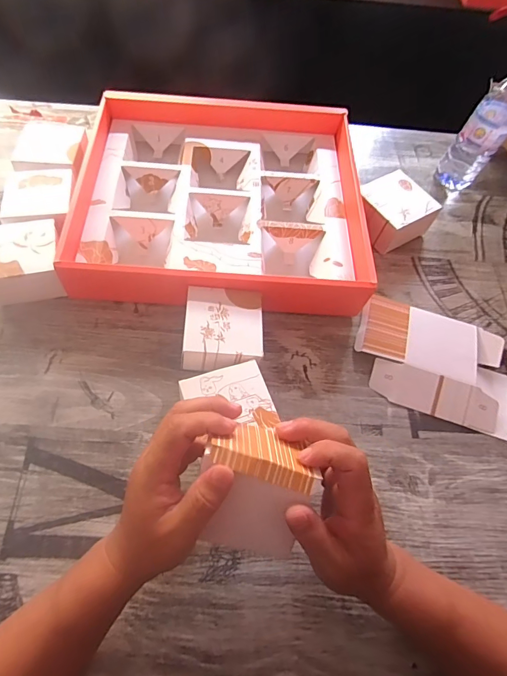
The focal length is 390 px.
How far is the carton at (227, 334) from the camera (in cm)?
46.1
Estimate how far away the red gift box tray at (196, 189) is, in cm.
55.2
